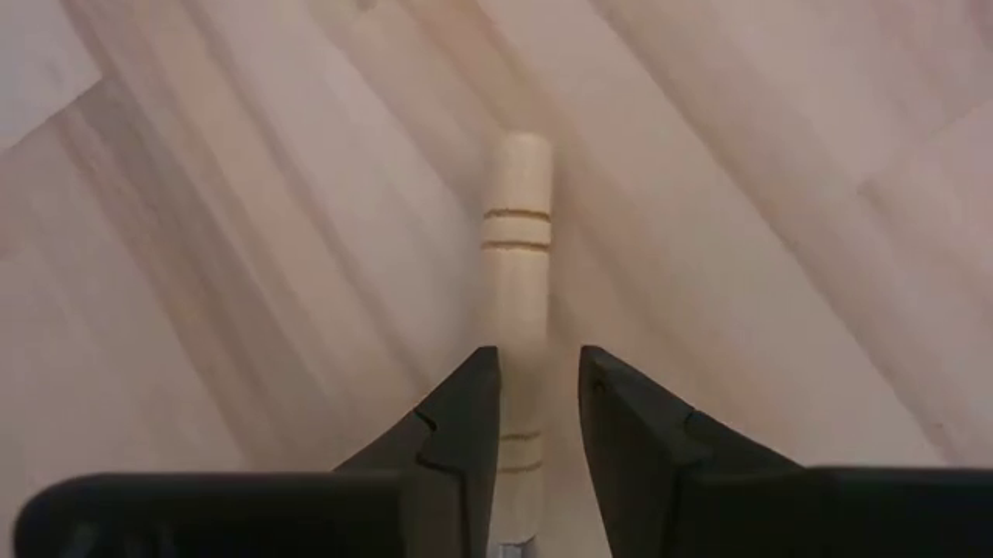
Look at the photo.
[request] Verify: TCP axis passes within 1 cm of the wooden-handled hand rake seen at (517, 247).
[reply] No
